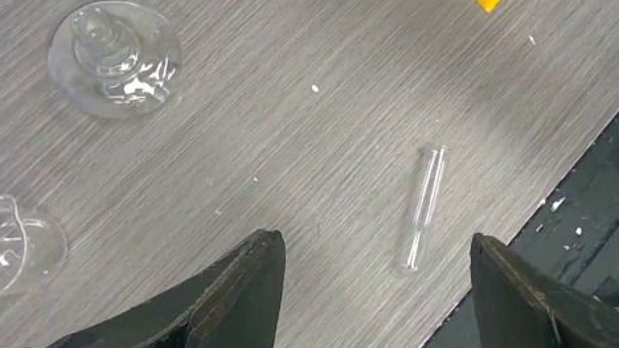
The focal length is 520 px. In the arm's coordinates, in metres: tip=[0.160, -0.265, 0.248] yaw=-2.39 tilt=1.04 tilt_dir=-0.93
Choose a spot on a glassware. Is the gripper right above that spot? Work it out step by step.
Glassware: pixel (114, 52)
Going straight down, the gripper lands at: (314, 251)
Gap right in the picture ≈ -0.123 m
Gap up in the picture ≈ 0.111 m
Picture right, in the arm's axes = (cos(yaw), sin(yaw)) = (cos(-2.39), sin(-2.39)) = (-0.731, -0.683)
Picture up, in the arm's axes = (-sin(yaw), cos(yaw)) = (0.683, -0.731)
Move = gap right × picture right + gap up × picture up = -0.123 × (-0.731, -0.683) + 0.111 × (0.683, -0.731) = (0.166, 0.003) m
Goal = tip + move = (0.160, -0.265) + (0.166, 0.003) = (0.326, -0.262) m
Distance to move = √(0.166² + 0.003²) = 0.166 m
Lined up (within 0.02 m)? 0.166 ≥ 0.02, so no
